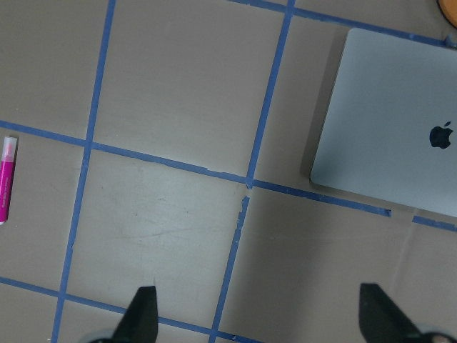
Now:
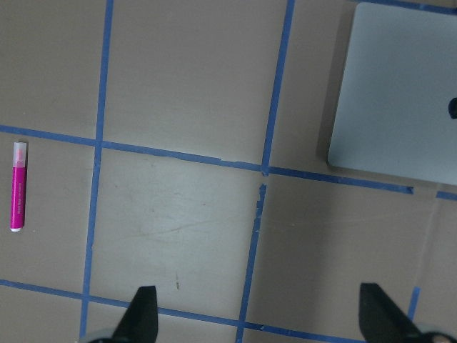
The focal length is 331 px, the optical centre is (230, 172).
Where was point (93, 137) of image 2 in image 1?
[84, 138]
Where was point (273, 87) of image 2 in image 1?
[262, 103]
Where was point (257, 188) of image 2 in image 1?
[240, 199]
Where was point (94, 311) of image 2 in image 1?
[69, 310]
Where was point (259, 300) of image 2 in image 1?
[234, 310]
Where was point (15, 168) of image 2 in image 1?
[3, 162]
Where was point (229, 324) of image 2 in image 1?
[201, 332]
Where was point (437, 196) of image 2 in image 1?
[413, 220]
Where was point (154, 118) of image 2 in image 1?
[145, 123]
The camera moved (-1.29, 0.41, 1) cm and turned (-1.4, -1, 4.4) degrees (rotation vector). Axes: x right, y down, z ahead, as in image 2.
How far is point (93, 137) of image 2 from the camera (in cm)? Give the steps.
Match in image 1: (84, 138)
Lens distortion: small
With the camera's turn undone = (84, 138) rotated by (1.4, 1, -4.4) degrees = (88, 141)
Parallax in x = 88 − 93 = -5 px, too small to triangulate
Depth by eye ≈ 47.8 cm
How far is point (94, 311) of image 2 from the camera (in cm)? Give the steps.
Match in image 1: (69, 310)
Lens distortion: small
With the camera's turn undone = (69, 310) rotated by (1.4, 1, -4.4) degrees = (88, 311)
Parallax in x = 88 − 94 = -6 px, too small to triangulate
Depth by eye ≈ 51.7 cm
